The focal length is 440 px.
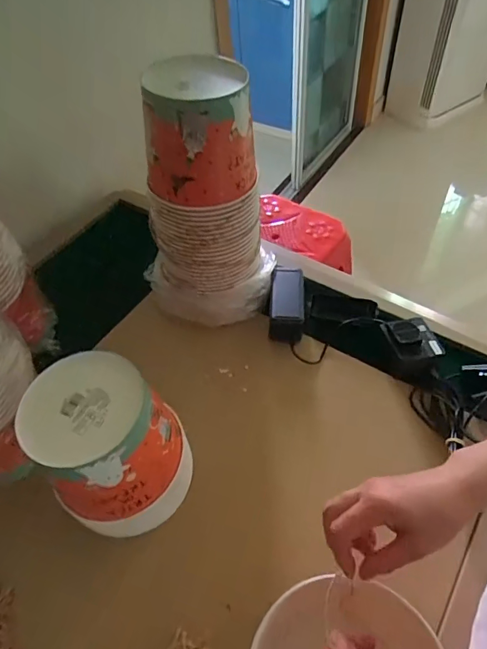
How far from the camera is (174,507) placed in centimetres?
57.8

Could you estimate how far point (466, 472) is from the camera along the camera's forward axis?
0.366m

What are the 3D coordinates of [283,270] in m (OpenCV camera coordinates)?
(0.069, -0.092, 0.762)

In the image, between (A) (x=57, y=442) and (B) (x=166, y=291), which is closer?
(A) (x=57, y=442)

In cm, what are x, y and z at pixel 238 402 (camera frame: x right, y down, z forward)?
(-0.7, 11.6, 66.4)

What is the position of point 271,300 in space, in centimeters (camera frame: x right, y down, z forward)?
(4.7, -4.1, 75.7)

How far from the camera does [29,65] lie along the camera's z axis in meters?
1.246

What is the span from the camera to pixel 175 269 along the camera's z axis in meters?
0.691

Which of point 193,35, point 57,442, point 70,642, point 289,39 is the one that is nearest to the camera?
point 57,442

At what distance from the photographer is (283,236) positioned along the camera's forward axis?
112.3cm

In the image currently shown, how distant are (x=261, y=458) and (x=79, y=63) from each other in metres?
1.142

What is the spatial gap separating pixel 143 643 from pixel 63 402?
1.148 ft

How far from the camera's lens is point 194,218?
60.2 cm

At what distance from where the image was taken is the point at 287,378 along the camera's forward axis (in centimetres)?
67.4

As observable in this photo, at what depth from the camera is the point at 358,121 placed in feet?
8.372

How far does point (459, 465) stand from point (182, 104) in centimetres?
46.4

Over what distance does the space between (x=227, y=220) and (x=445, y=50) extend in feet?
6.730

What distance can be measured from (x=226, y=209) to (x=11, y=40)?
1.056 metres

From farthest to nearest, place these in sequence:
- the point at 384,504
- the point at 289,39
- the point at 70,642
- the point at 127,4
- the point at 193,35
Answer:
the point at 289,39 → the point at 193,35 → the point at 127,4 → the point at 70,642 → the point at 384,504

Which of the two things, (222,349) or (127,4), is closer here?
(222,349)

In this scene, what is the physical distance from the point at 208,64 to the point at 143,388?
42.3 centimetres

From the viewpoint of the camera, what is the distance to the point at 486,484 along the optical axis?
35.9 centimetres

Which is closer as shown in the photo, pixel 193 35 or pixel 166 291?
pixel 166 291
